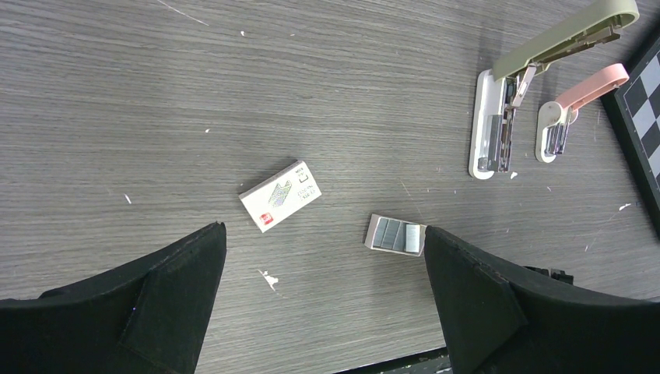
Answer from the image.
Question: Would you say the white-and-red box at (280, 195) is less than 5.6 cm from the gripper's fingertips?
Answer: No

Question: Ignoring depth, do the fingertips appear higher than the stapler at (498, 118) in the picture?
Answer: No

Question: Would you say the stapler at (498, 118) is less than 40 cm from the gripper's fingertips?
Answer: Yes

